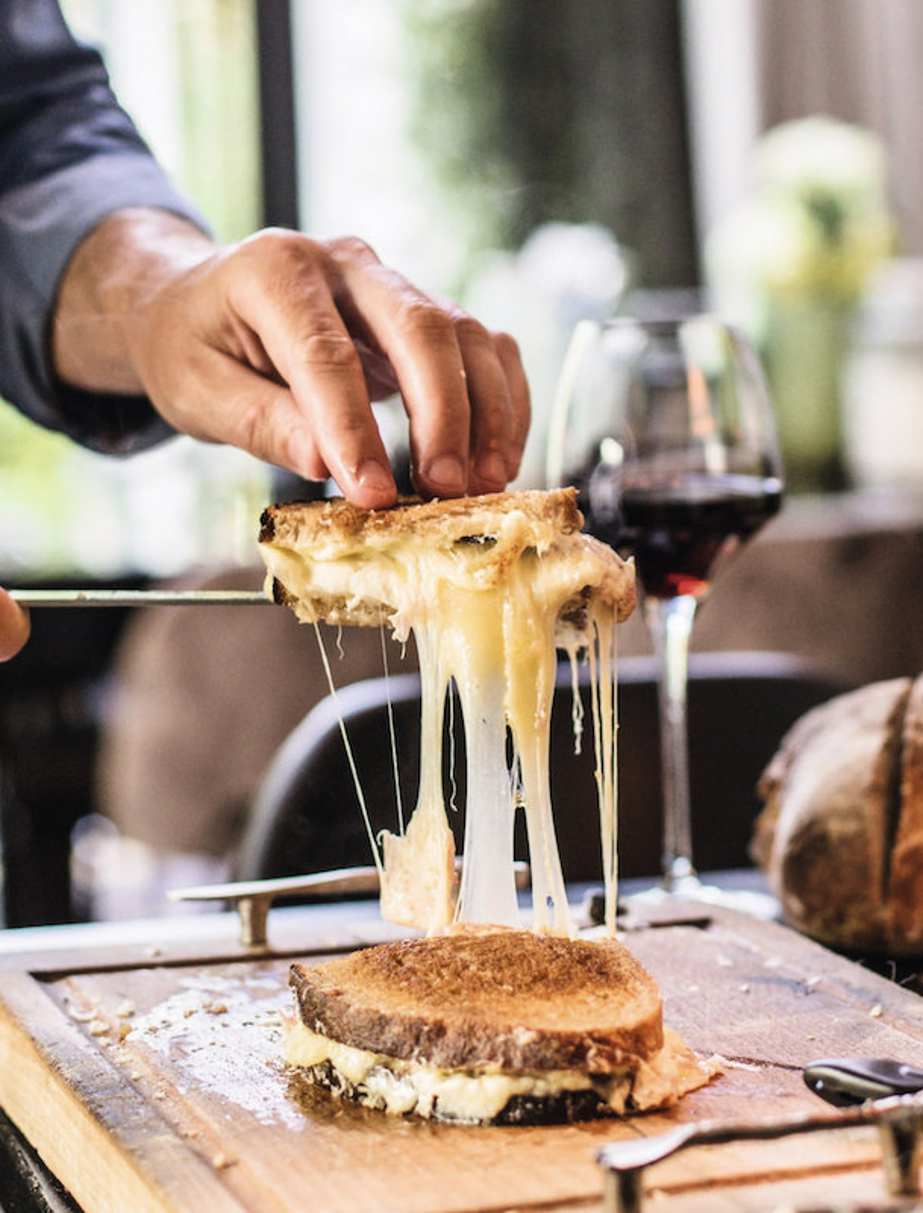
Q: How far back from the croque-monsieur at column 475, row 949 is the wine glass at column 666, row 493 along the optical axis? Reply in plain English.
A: The difference in camera distance, the wine glass at column 666, row 493 minus the croque-monsieur at column 475, row 949, is 173 millimeters.
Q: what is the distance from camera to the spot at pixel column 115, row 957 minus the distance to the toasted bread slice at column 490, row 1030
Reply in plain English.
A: The spot at pixel column 115, row 957 is farther from the camera than the toasted bread slice at column 490, row 1030 by 166 millimeters.
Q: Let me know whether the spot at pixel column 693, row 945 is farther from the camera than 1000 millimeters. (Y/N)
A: N.
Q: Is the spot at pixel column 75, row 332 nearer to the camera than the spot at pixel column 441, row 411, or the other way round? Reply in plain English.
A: Depth-wise, of the spot at pixel column 441, row 411 and the spot at pixel column 75, row 332, the nearer is the spot at pixel column 441, row 411.
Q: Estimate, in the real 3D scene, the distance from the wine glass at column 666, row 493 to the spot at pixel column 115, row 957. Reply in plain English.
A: The actual distance between the wine glass at column 666, row 493 and the spot at pixel column 115, row 957 is close to 262 millimeters.
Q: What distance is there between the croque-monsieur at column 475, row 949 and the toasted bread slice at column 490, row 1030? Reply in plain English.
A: The direct distance between the croque-monsieur at column 475, row 949 and the toasted bread slice at column 490, row 1030 works out to 63 millimeters.
